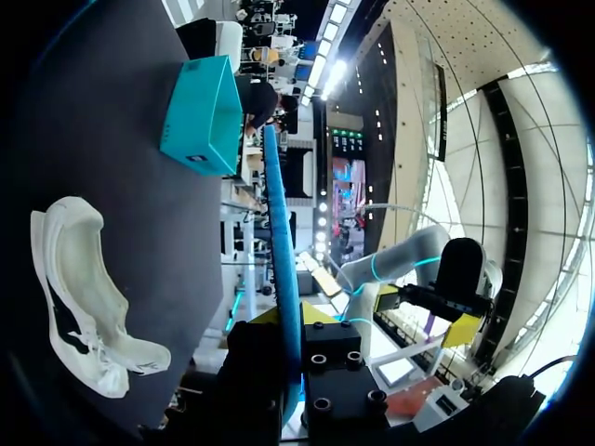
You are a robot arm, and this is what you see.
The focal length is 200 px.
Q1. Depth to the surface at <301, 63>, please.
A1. About 185 in

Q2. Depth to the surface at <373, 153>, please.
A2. About 241 in

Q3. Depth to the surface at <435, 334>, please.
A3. About 68 in

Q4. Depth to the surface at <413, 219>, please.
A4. About 198 in

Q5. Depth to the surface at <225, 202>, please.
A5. About 103 in

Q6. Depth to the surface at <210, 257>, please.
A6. About 33 in

